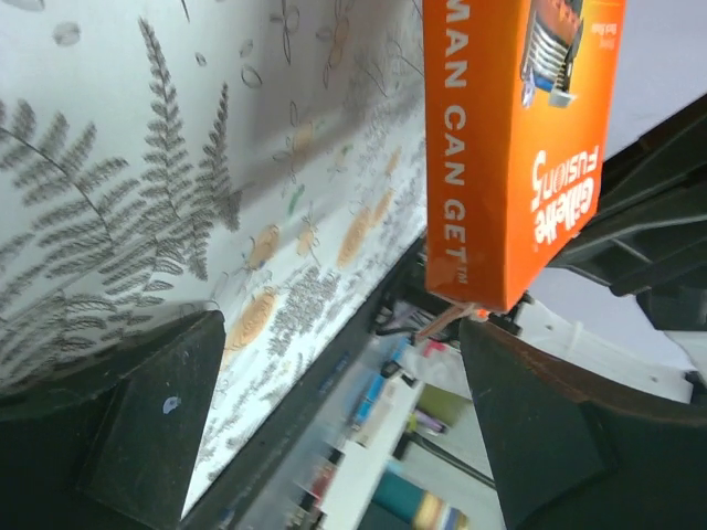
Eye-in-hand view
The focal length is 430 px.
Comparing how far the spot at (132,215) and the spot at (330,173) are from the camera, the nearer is the spot at (132,215).
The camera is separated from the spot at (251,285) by 0.17 m.
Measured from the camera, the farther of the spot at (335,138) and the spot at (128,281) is the spot at (335,138).
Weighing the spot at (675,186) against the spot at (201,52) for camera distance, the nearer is the spot at (201,52).
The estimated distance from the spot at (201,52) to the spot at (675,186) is 0.20 m.
